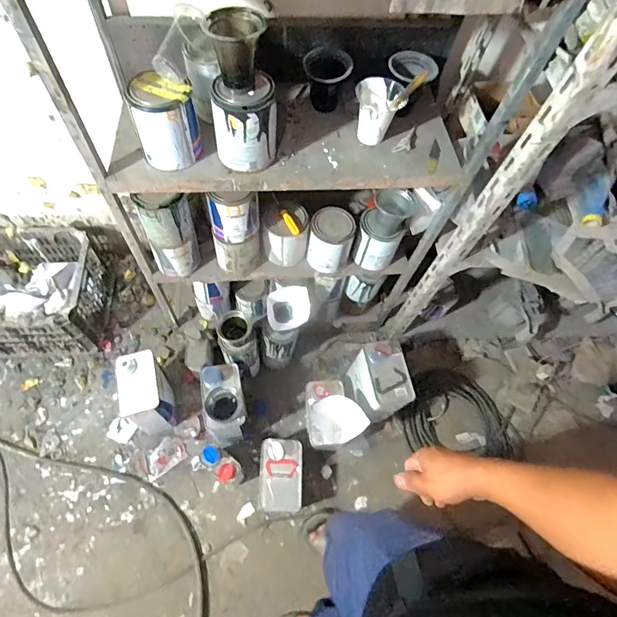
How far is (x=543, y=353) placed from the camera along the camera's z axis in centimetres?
153.9

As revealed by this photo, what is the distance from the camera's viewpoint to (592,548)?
0.386 metres

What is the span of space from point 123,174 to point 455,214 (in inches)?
27.29

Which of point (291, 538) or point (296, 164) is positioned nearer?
point (296, 164)

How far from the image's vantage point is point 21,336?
1.201 meters

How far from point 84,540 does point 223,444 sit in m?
0.449

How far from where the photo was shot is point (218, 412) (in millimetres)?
1031

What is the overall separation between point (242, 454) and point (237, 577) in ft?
1.022

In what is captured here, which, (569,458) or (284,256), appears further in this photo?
(569,458)

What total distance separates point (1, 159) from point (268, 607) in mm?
1455

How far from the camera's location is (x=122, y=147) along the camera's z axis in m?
0.738

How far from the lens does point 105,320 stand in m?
1.418

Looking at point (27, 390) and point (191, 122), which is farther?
point (27, 390)

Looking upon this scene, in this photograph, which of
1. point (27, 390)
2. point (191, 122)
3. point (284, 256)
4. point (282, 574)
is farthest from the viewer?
point (27, 390)

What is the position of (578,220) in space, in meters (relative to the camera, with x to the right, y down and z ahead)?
(0.645, -0.216, 0.999)

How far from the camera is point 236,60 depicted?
56.9 centimetres

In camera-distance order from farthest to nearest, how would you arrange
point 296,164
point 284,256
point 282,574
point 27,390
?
point 27,390, point 282,574, point 284,256, point 296,164

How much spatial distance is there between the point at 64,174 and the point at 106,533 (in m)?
1.055

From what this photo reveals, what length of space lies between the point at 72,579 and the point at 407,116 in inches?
56.91

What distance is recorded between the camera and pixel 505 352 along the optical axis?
1554mm

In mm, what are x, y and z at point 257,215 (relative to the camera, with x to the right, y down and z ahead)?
(-119, -213, 904)

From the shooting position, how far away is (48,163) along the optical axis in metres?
1.107

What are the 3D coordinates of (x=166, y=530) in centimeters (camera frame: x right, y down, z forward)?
(-41.2, 63.3, 118.9)
